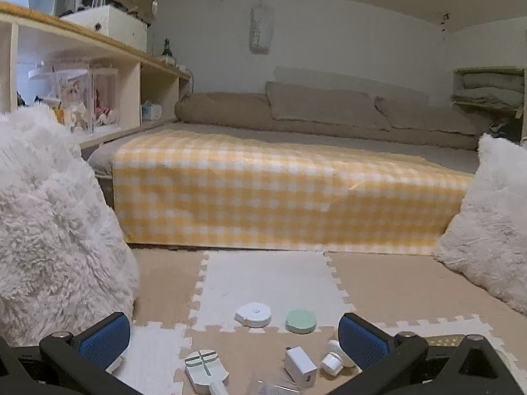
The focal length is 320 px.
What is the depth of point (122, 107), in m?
1.003
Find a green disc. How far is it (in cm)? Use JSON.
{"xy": [301, 321], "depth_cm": 49.8}
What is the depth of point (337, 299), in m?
0.577
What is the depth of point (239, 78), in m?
1.877
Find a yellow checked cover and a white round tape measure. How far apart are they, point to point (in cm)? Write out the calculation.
Yellow checked cover: at (276, 195), depth ≈ 68.8 cm
White round tape measure: at (253, 314), depth ≈ 51.4 cm
Offset across the image ≈ 23.0 cm
Depth offset = 68.8 - 51.4 = 17.4 cm
Total distance = sqrt(offset across the image^2 + depth offset^2) = sqrt(23.0^2 + 17.4^2) = 28.8 cm
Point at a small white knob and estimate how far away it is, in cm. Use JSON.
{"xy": [333, 360], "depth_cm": 39.2}
